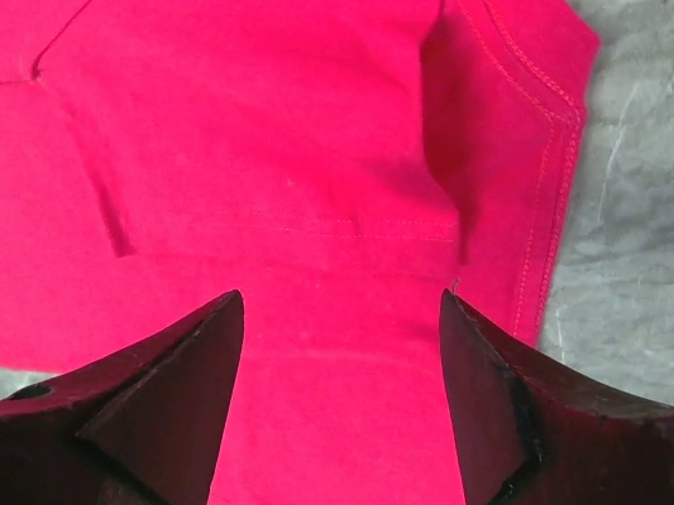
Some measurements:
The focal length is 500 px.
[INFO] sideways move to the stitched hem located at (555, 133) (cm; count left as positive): -7.4
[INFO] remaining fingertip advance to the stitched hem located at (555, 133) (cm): 5.9
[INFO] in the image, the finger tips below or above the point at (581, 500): above
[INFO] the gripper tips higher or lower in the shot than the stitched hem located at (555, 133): lower
